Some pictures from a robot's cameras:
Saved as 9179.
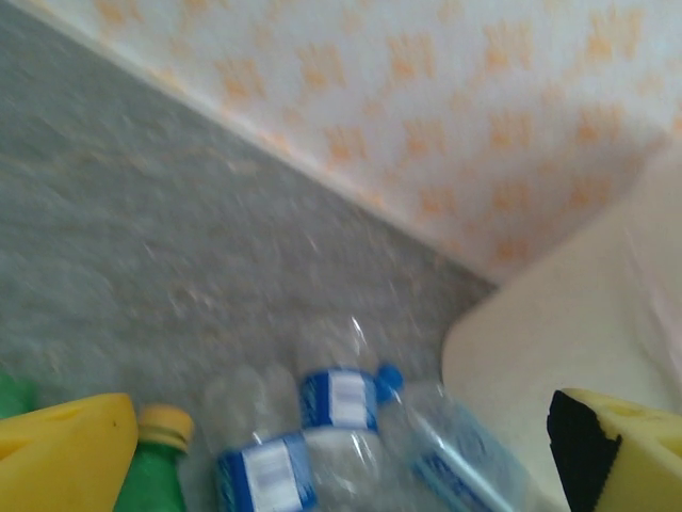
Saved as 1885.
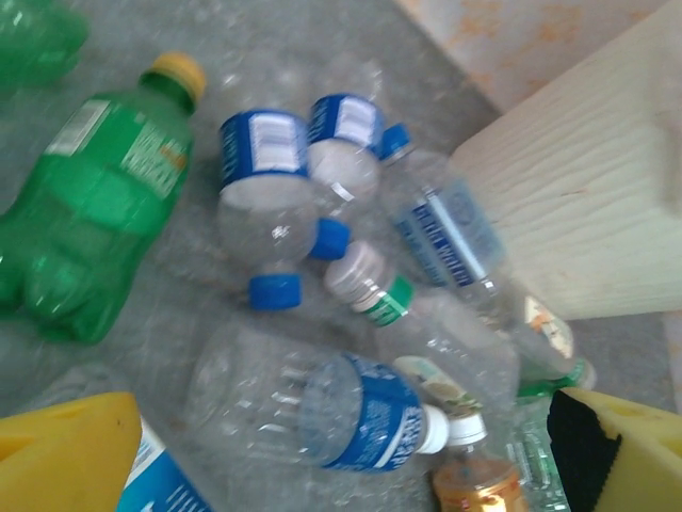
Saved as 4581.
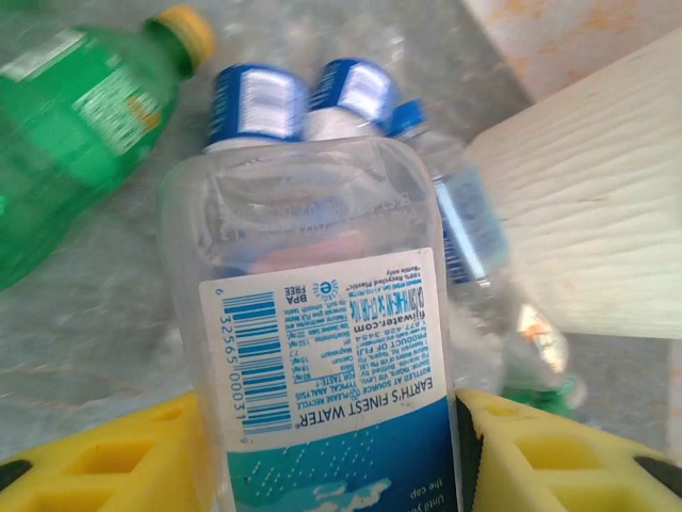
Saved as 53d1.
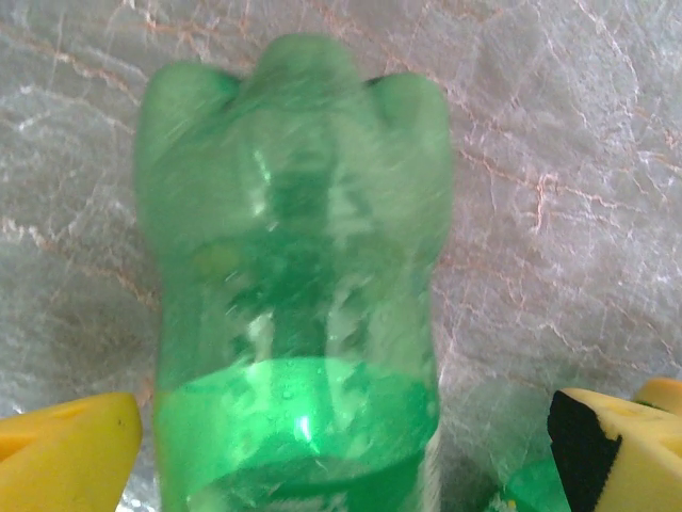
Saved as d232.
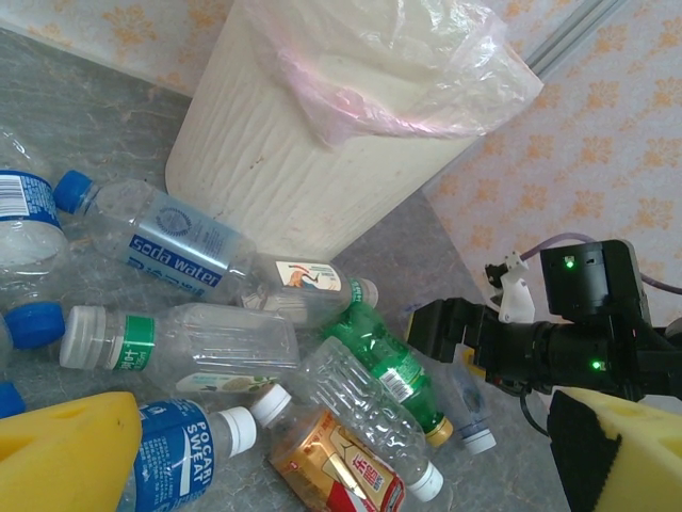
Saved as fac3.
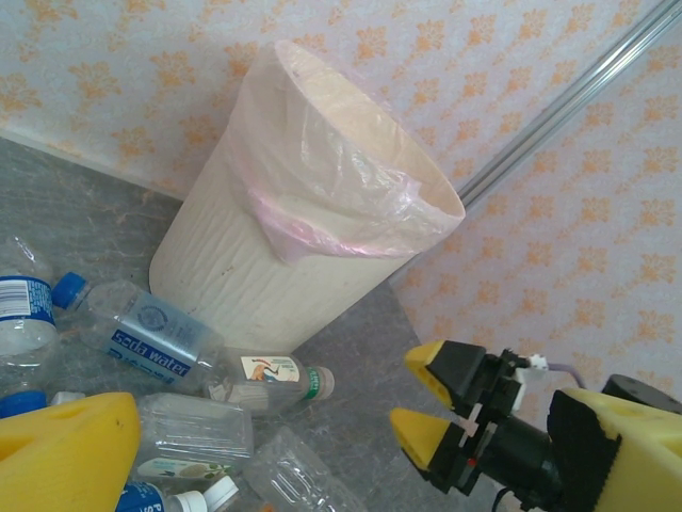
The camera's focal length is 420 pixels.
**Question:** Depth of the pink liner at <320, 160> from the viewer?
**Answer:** 0.327 metres

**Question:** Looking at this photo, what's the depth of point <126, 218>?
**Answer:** 0.542 metres

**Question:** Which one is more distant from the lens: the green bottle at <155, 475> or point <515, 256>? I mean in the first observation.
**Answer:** point <515, 256>

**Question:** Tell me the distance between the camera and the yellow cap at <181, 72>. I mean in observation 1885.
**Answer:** 0.233 metres

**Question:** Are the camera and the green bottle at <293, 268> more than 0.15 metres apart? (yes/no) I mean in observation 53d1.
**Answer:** no

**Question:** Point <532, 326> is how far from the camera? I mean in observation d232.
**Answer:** 0.386 metres

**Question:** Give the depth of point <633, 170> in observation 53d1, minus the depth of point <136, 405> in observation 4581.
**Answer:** -0.046 metres

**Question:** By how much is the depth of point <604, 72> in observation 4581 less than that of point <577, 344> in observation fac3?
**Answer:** 0.400 metres

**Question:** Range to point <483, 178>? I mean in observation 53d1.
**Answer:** 0.141 metres

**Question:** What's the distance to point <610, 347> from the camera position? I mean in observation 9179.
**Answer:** 0.285 metres

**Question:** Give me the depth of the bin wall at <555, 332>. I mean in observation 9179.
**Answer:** 0.324 metres

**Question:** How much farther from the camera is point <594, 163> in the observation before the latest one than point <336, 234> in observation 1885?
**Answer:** 0.436 metres

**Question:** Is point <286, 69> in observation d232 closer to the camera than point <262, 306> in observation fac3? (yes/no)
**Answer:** yes

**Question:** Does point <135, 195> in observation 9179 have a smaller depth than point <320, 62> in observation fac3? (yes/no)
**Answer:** yes

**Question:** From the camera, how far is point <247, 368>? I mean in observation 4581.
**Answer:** 0.069 metres

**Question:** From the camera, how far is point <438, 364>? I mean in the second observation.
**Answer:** 0.283 metres

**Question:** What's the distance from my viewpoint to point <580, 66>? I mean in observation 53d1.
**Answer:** 0.151 metres

